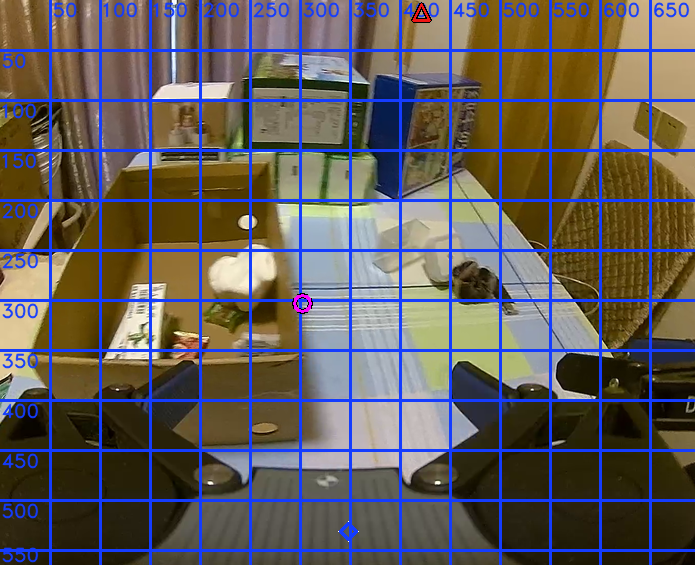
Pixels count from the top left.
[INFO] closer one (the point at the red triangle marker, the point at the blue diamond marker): the point at the blue diamond marker
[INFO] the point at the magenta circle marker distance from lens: 49.4cm
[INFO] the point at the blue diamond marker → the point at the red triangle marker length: 122.8cm
